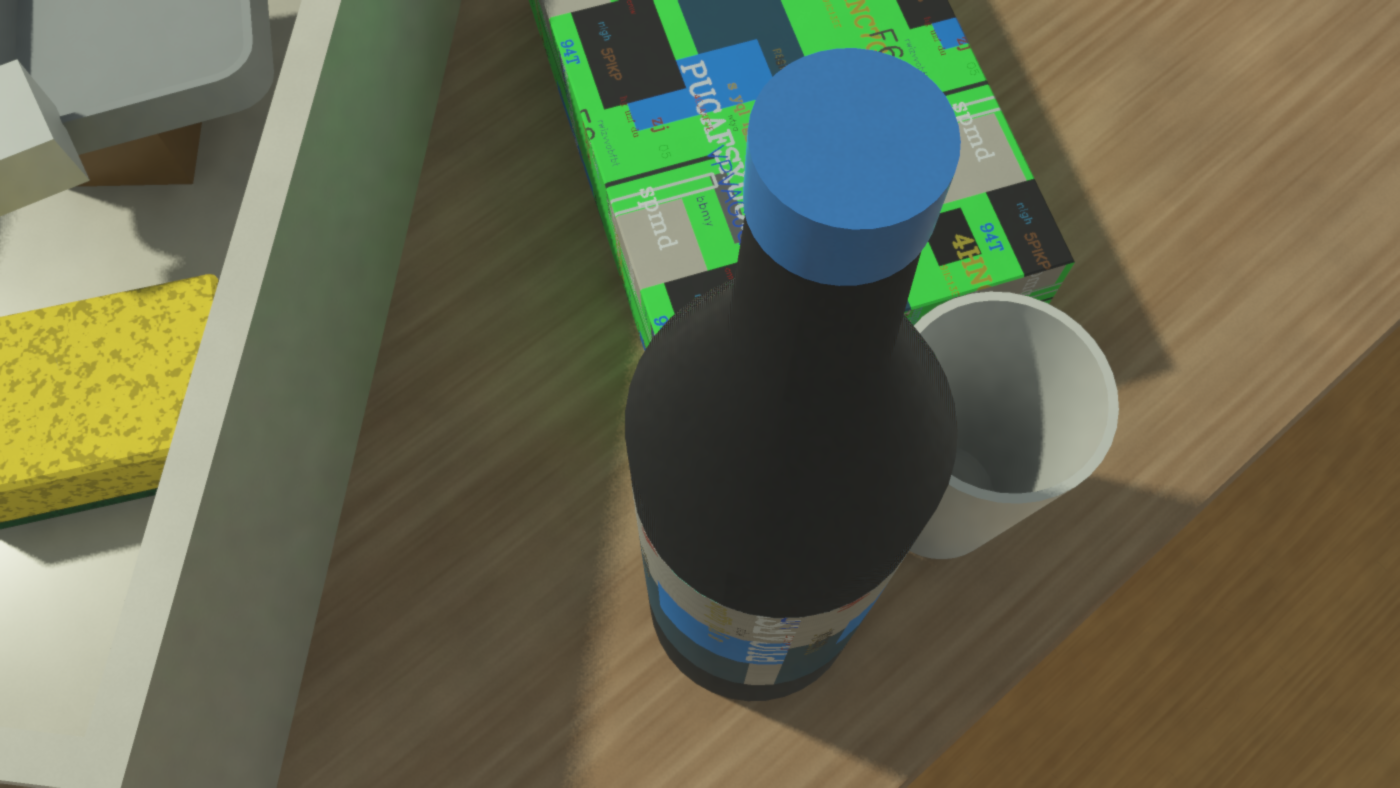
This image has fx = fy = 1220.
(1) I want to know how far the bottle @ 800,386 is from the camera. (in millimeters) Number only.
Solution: 219
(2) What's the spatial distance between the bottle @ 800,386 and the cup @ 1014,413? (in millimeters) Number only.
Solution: 229
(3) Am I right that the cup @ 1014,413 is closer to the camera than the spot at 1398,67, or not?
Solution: yes
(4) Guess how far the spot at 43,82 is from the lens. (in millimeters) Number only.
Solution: 474
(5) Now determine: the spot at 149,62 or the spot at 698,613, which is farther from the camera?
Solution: spot at 149,62
